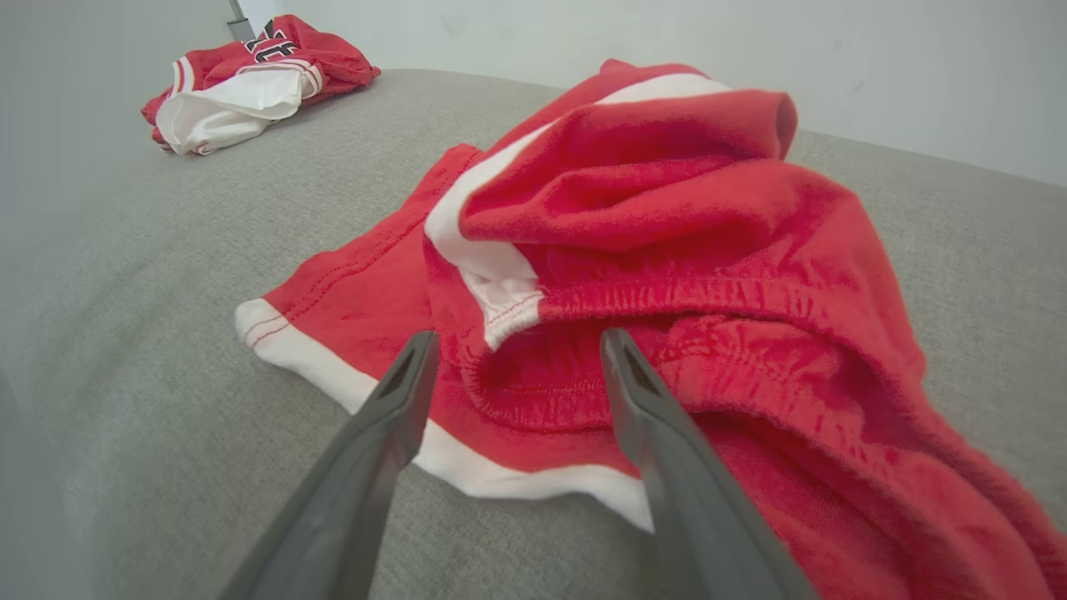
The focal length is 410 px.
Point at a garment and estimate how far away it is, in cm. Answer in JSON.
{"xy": [668, 225], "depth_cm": 12.3}
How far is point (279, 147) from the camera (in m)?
0.32
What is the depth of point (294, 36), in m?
0.39
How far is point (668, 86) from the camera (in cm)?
15.6
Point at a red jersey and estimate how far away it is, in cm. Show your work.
Pixel: (249, 74)
Opposite edges: (149, 124), (349, 43)
Apparent span = √((349 − 149)² + (124 − 43)²) = 216 px
Actual span ≈ 20.1 cm
Depth = focal length × actual span ÷ apparent span = 410 × 20.1 ÷ 216 = 38.2 cm
